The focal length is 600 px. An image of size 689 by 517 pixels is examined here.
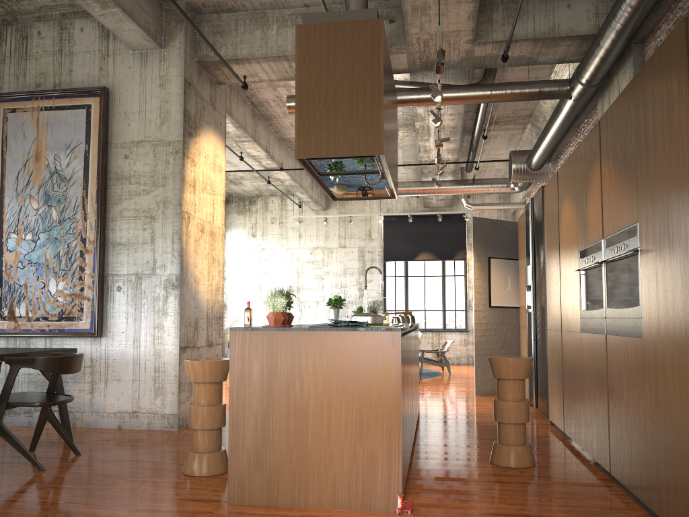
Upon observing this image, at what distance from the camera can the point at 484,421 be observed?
7.68 m

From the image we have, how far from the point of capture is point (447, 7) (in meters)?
6.42

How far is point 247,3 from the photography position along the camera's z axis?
24.5 ft

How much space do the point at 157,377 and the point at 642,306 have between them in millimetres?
5384

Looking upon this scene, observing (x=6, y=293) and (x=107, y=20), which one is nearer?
(x=107, y=20)

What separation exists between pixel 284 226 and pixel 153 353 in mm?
11717

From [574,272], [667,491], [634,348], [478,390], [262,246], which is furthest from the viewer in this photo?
[262,246]

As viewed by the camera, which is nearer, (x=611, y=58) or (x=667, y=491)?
(x=667, y=491)

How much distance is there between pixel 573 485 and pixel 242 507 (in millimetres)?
2603

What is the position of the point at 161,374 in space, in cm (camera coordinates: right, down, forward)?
(-220, 116, 717)

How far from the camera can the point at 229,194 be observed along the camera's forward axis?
18.9 metres

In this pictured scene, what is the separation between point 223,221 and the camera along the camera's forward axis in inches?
342

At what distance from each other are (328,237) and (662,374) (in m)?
15.0

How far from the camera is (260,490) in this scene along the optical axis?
13.9ft

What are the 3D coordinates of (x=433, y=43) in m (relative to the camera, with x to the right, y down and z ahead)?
(1.08, -2.85, 7.25)

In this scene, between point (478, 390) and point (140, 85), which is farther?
point (478, 390)

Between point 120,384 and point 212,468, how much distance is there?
2746 mm

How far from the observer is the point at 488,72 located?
851 cm

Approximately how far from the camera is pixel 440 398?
9.97 m

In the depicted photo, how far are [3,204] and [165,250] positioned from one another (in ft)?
7.39

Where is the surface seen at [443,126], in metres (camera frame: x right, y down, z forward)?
(1.72, -2.63, 10.40)

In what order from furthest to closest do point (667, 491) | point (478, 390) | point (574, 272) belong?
1. point (478, 390)
2. point (574, 272)
3. point (667, 491)

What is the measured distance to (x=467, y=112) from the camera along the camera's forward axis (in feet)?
37.4
